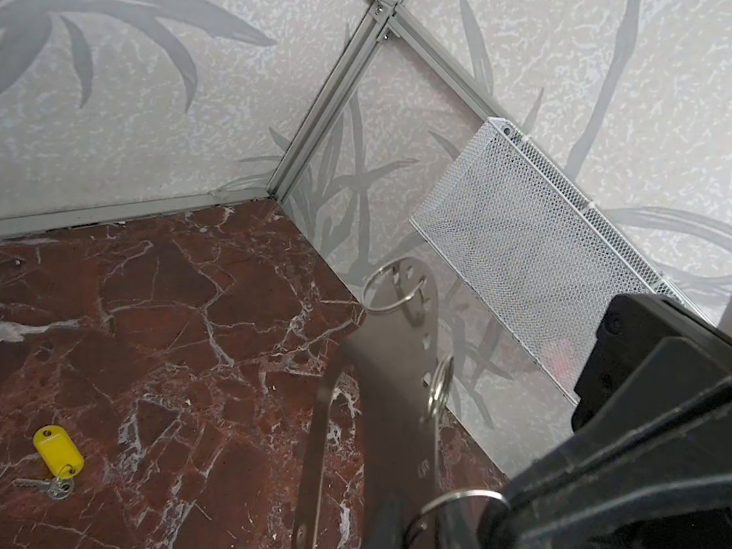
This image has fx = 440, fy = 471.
What's the depth of point (462, 190) in this frame, in cm?
Point (462, 190) appears at a camera distance of 64.6 centimeters.
Any idea how far point (418, 168) is from point (512, 159), in cm?
The direct distance between point (418, 168) and point (512, 159) works out to 17.8 centimeters.
In this image, which is closer: point (202, 360) or point (627, 514)?
Of point (202, 360) and point (627, 514), nearest the camera position is point (627, 514).
depth of point (418, 168)
In cm, please.
The distance between the lens and point (418, 168) is 73.4 centimeters.
For this image, determine the depth of point (25, 365). In cm, please.
Point (25, 365) lies at roughly 44.3 centimeters from the camera.
I'd like the distance from the camera to point (512, 159). In cm, please.
Along the camera's viewing axis, point (512, 159) is 59.9 centimeters out.
Compute the depth of point (533, 110) in camera coordinates. In cm, please.
From the lens, point (533, 110) is about 61.9 centimeters away.
